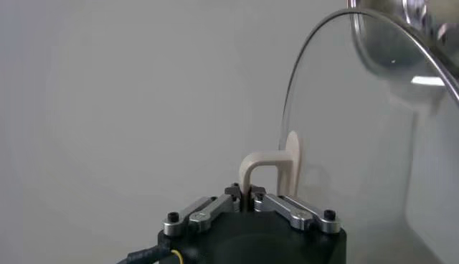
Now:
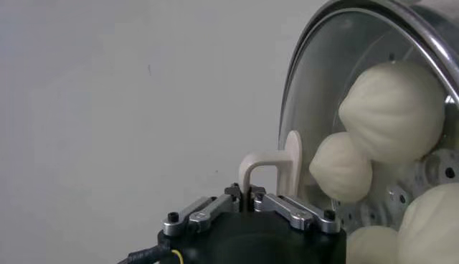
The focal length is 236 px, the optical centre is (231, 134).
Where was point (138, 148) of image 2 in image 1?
[200, 21]
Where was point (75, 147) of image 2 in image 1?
[146, 25]
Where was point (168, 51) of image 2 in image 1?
out of view
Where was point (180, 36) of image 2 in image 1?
out of view
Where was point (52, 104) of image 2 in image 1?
out of view
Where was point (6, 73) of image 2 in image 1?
out of view
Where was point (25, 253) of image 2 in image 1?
[114, 125]
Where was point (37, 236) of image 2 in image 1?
[121, 110]
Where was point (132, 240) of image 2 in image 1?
[198, 113]
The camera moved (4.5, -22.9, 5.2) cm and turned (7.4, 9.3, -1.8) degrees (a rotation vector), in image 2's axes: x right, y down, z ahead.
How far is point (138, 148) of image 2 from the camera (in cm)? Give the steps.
In image 1: (200, 21)
Lens distortion: small
Corrected for the turn = (200, 21) rotated by (-7.4, -9.3, 1.8) degrees = (166, 52)
Disparity in y = 52 - 148 = -96 px
Pixels from centre = 52 - 134 = -82 px
Depth = (focal length * move down - pixels from centre * move ahead) / disparity = (236 * (-22.9) - (-82) * 5.2) / (-96) = (-5404.4 - (-426.4)) / (-96) = -4978 / (-96) = 51.9 cm
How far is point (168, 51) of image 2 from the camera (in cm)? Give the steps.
In image 1: out of view, so can't triangulate
Estimated depth: about 48.1 cm
